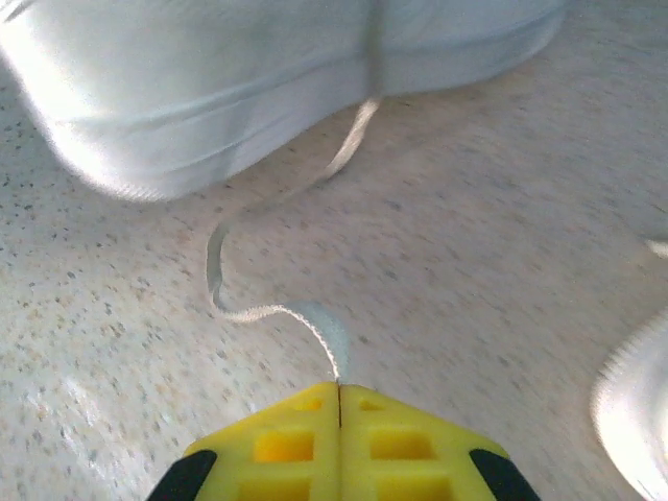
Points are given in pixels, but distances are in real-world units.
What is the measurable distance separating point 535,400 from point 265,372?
5.26 inches

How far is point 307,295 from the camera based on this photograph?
0.211m

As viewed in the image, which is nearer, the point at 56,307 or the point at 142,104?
the point at 142,104

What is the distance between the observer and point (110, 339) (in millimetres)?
202

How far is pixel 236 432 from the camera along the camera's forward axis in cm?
7.0

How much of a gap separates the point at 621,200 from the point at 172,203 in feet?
0.829

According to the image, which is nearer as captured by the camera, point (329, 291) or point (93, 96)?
point (93, 96)

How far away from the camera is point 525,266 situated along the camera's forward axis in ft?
0.717

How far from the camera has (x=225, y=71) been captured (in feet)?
0.436

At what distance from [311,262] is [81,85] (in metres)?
0.126

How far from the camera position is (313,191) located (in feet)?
0.747

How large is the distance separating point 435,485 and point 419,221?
17.6 cm

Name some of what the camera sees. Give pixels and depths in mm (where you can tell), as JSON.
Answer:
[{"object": "pale lace", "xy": [261, 311]}, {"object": "shoe", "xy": [261, 84], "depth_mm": 144}]

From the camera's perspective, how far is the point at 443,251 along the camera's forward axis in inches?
8.66

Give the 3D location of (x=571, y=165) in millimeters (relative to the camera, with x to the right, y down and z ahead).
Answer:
(138, -52, 237)

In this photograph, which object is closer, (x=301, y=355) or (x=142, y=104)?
(x=142, y=104)

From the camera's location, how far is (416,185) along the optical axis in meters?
0.230

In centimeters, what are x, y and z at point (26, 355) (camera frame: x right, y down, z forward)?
(-15.2, 5.0, 19.9)
